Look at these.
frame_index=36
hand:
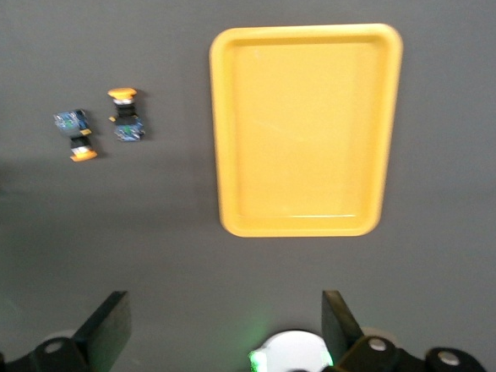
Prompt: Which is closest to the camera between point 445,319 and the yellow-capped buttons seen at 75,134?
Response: yellow-capped buttons seen at 75,134

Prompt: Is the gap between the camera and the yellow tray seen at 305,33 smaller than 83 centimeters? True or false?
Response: true

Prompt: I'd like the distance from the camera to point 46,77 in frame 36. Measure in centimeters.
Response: 51.1

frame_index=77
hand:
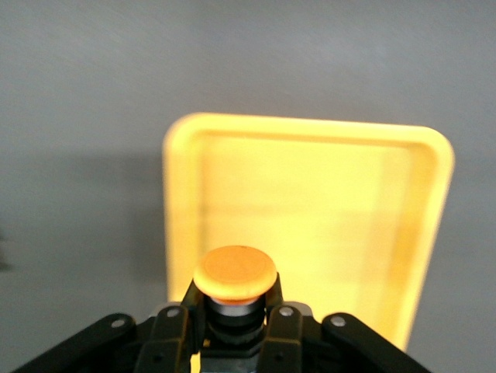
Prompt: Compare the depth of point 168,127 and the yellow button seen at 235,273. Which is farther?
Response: point 168,127

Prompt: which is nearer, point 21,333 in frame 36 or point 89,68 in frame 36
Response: point 89,68 in frame 36

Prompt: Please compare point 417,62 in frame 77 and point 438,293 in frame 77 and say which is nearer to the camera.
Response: point 417,62 in frame 77

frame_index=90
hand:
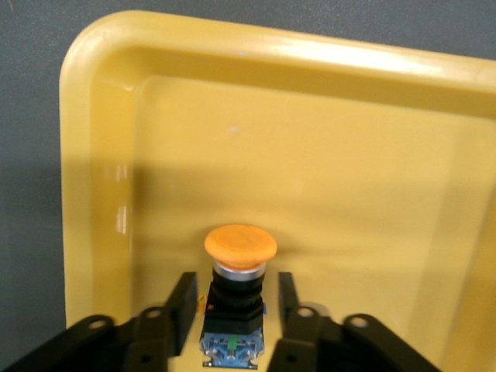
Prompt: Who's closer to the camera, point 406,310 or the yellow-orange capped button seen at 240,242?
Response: yellow-orange capped button seen at 240,242

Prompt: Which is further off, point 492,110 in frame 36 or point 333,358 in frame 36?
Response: point 492,110 in frame 36

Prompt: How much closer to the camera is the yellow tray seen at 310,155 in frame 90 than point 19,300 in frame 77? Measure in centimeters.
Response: 18.0

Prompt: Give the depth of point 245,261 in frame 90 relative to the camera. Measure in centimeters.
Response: 15.2

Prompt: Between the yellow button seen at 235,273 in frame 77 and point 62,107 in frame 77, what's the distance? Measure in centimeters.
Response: 25.9

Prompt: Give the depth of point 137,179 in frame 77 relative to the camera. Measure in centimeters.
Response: 30.8

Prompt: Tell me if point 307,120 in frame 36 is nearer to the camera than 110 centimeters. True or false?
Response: true

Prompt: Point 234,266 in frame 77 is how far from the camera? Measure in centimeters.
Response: 13.9

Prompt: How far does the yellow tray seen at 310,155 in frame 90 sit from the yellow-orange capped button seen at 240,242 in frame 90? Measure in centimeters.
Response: 6.3

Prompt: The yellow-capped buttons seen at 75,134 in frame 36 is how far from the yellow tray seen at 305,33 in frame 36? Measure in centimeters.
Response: 38.8

